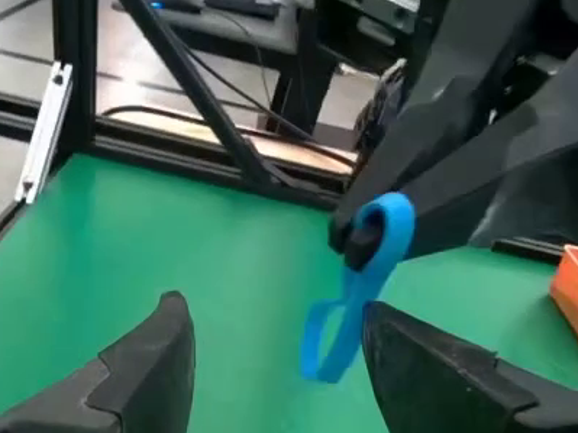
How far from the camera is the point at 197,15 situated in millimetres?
866

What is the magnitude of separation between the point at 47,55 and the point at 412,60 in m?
2.39

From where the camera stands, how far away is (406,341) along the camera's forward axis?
3.59 inches

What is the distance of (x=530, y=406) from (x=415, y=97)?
0.08 meters

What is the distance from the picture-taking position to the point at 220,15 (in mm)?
889

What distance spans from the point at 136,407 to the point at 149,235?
0.40 metres

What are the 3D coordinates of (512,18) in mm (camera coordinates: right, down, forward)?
(52, -47, 119)

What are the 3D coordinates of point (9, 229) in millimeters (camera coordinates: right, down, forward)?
(-254, 12, 404)

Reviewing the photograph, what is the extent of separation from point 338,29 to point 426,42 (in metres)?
0.06

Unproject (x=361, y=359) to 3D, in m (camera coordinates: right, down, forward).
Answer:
(0.061, 0.122, 0.403)

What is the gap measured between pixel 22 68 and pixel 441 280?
2051 millimetres

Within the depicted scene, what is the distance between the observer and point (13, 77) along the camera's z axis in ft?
6.11

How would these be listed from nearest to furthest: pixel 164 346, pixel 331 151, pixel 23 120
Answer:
1. pixel 164 346
2. pixel 23 120
3. pixel 331 151

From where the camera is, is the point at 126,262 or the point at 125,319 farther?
the point at 126,262

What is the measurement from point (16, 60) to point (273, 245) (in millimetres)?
2039

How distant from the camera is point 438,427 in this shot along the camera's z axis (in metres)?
0.08

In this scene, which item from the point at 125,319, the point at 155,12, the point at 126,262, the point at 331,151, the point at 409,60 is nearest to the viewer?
the point at 409,60

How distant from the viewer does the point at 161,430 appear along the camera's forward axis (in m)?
0.08

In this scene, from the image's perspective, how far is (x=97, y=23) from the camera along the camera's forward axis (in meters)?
0.46

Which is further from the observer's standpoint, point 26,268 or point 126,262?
point 126,262

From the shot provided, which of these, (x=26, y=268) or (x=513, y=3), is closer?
(x=513, y=3)

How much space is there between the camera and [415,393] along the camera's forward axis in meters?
0.09

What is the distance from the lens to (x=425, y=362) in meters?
0.09
